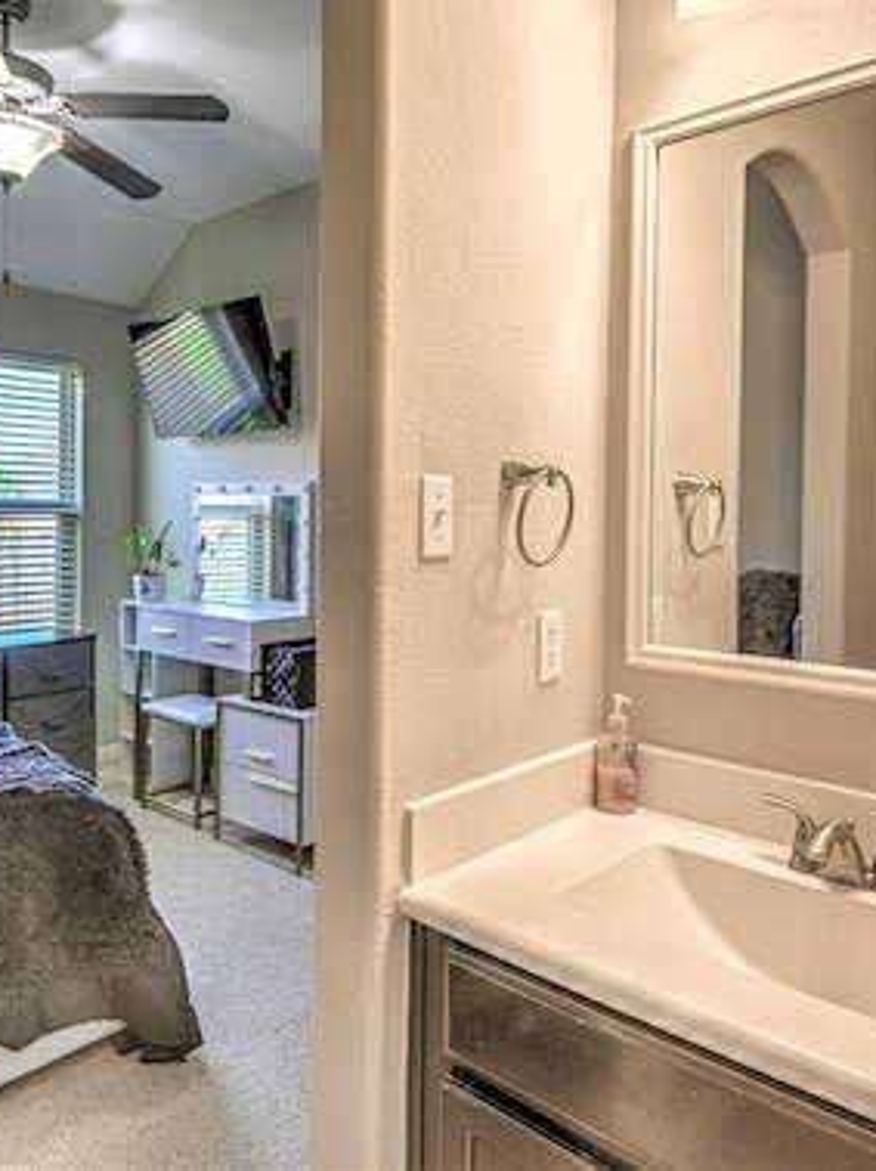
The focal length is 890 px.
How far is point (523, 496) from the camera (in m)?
1.443
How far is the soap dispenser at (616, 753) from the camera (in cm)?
156.7
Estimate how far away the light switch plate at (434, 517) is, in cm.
128.6
